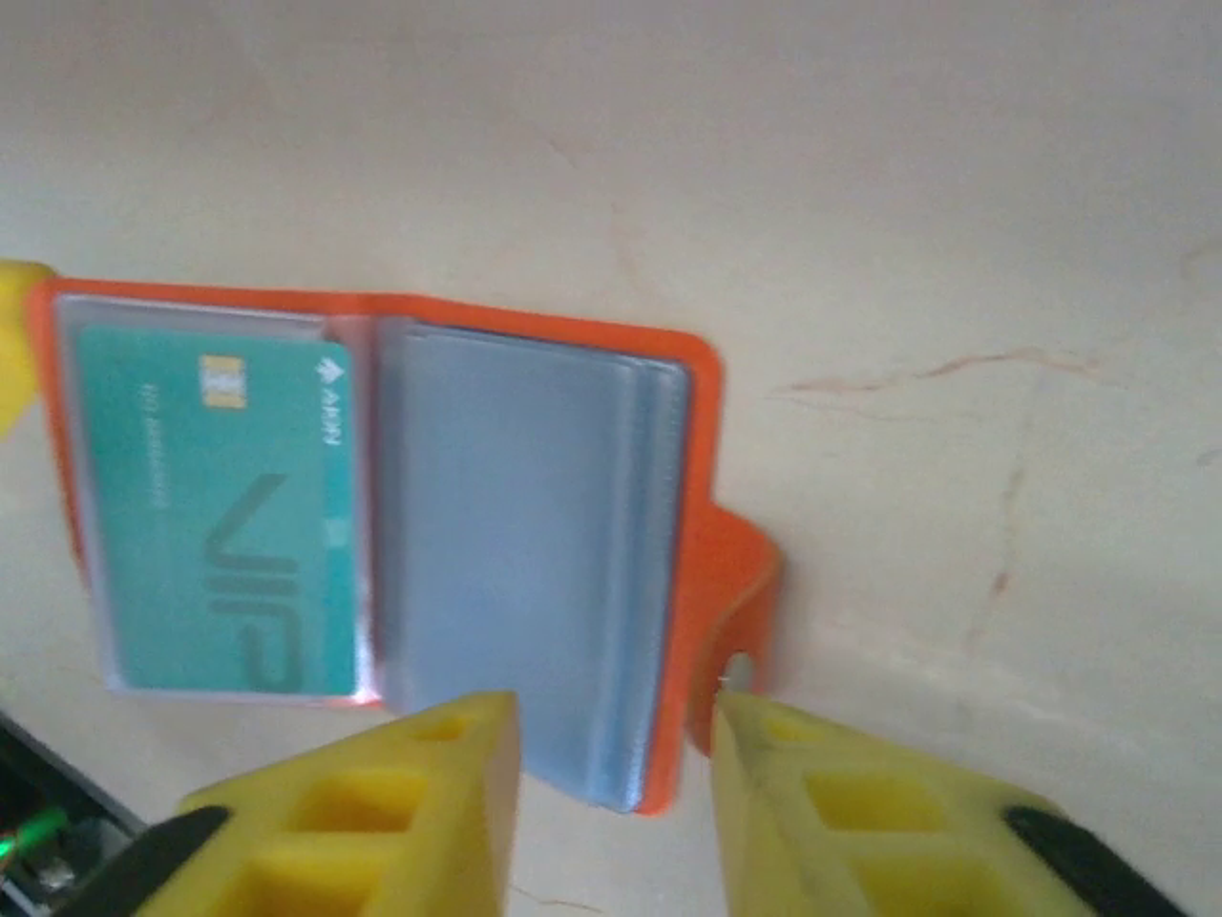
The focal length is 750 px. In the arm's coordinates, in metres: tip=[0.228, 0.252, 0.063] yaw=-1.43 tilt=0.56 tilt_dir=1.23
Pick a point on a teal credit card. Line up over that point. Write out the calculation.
Teal credit card: pixel (218, 434)
Going straight down, the gripper lands at: (747, 597)
Error right in the image ≈ -0.108 m
Error up in the image ≈ 0.023 m
Image right, in the arm's axes = (cos(yaw), sin(yaw)) = (cos(-1.43), sin(-1.43)) = (0.140, -0.990)
Image up, in the arm's axes = (-sin(yaw), cos(yaw)) = (0.990, 0.140)
Move = error right · image right + error up · image up = -0.108 · (0.140, -0.990) + 0.023 · (0.990, 0.140) = (0.008, 0.110) m
New position = tip + move = (0.228, 0.252) + (0.008, 0.110) = (0.236, 0.362) m
Length of the move = √(0.008² + 0.110²) = 0.110 m
Lined up to begin with (within 0.02 m)? 0.110 ≥ 0.02, so no
